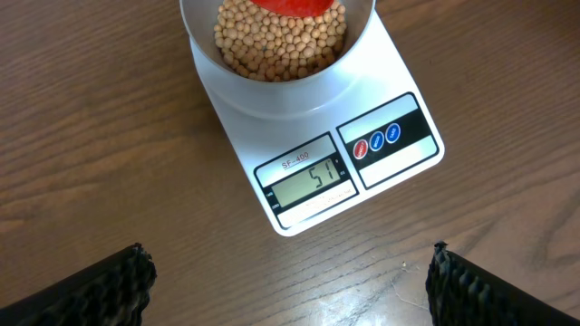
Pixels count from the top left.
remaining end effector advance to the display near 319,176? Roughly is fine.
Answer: 5in
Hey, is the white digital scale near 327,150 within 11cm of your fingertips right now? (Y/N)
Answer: N
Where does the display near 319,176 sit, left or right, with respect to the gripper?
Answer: Right
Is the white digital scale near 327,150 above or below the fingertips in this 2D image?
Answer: Above
